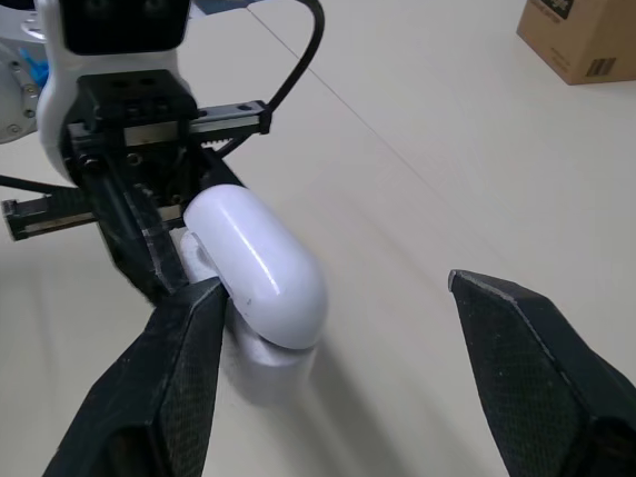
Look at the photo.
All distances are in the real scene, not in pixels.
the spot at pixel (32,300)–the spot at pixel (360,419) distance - 9.0 inches.
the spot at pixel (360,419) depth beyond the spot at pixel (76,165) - 3.6 inches.
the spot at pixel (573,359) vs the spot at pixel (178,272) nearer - The spot at pixel (573,359).
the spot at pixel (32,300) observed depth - 11.2 inches.
